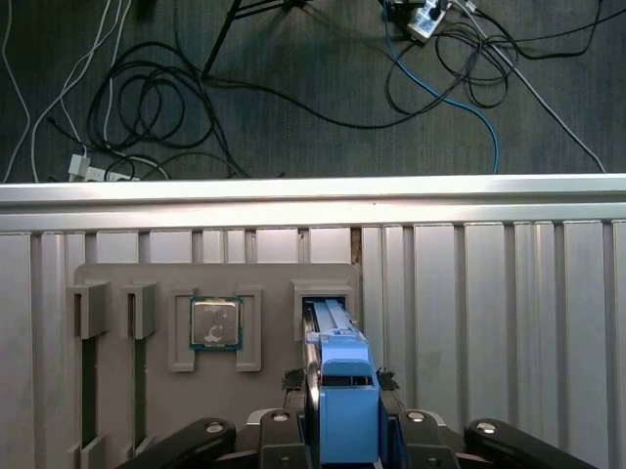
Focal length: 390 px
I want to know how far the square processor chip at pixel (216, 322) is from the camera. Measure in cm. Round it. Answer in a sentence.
The distance between the lens and the square processor chip at pixel (216, 322) is 27 cm.
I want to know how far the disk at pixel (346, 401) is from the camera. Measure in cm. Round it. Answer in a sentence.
The distance between the lens and the disk at pixel (346, 401) is 13 cm.
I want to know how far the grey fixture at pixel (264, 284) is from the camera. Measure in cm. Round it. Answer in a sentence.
The distance between the lens and the grey fixture at pixel (264, 284) is 28 cm.
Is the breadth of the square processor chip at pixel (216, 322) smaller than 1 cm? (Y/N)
N
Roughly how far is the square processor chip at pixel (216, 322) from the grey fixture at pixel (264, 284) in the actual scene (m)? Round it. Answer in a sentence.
Measured in 3D, the distance from the square processor chip at pixel (216, 322) to the grey fixture at pixel (264, 284) is 0.04 m.
